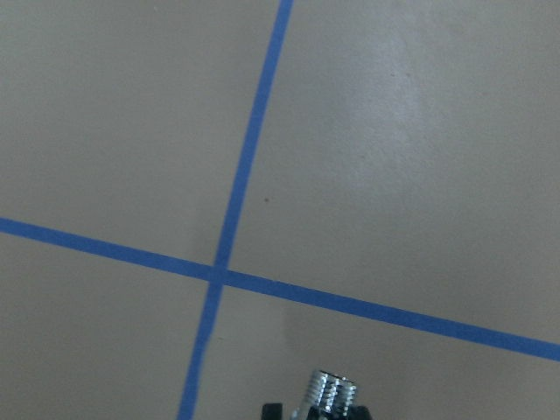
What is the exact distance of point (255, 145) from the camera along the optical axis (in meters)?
0.291

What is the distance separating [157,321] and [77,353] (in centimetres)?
5.7

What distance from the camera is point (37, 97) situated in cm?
30.9

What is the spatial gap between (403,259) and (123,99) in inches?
9.20

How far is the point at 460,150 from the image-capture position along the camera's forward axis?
0.281m

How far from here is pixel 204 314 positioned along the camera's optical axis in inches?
10.49

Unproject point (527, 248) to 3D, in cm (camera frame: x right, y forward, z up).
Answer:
(16.2, 26.5, -2.7)

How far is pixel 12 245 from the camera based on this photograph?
0.285 m

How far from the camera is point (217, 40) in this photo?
1.017 ft

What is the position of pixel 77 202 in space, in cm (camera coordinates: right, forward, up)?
(-14.5, 28.9, 0.4)

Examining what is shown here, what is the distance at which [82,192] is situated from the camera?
0.952 feet

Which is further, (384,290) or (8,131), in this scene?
(8,131)

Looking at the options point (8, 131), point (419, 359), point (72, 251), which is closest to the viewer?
point (419, 359)

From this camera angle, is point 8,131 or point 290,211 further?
point 8,131

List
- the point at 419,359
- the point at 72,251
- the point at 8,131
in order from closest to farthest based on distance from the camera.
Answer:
the point at 419,359 < the point at 72,251 < the point at 8,131

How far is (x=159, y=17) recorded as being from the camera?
317 mm

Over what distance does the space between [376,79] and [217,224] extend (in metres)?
0.157

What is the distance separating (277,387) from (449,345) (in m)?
0.111

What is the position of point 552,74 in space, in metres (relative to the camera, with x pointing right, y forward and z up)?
(0.197, 0.290, 0.097)

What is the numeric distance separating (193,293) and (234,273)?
0.098 ft

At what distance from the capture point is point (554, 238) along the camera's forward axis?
0.265 meters

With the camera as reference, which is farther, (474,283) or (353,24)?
(353,24)

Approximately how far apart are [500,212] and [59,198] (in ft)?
1.011
